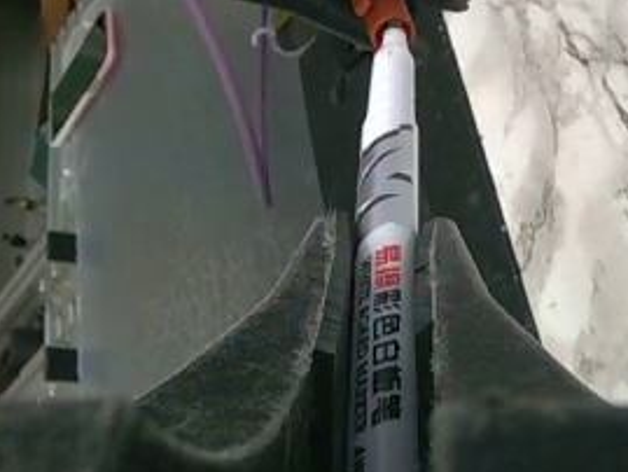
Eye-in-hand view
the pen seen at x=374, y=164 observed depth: 15.2cm
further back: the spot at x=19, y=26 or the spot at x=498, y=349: The spot at x=19, y=26
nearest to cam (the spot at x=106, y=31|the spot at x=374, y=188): The spot at x=374, y=188
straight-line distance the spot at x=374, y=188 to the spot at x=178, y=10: 68.1cm
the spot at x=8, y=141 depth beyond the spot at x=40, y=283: 152.9cm
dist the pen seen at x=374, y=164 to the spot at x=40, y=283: 79.7cm
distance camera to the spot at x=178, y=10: 79.0cm
